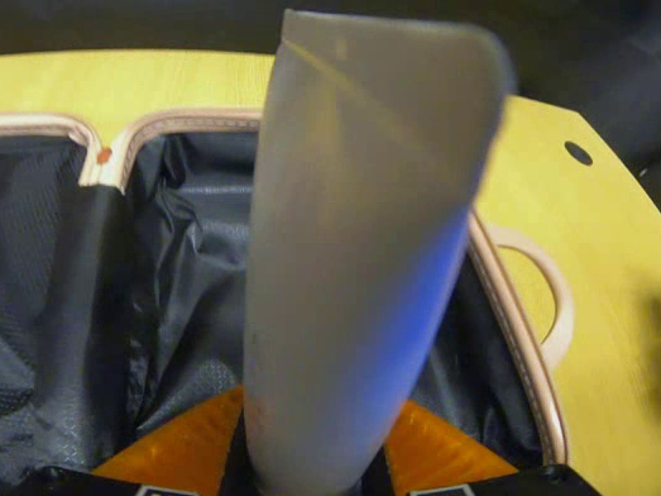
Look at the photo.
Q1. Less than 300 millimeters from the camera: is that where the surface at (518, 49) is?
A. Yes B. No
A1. B

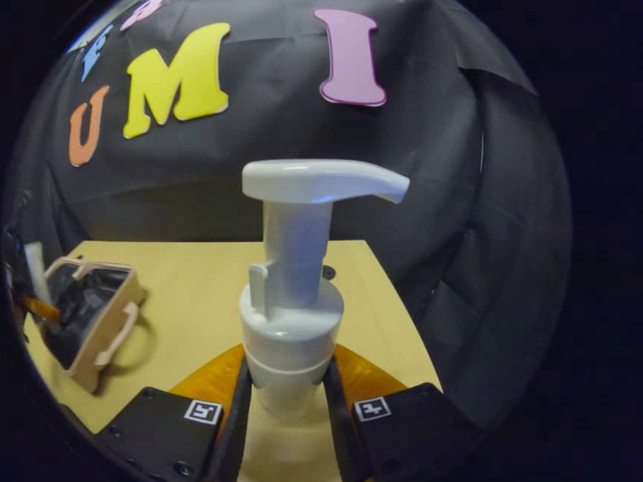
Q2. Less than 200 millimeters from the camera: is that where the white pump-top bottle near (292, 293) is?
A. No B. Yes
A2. B

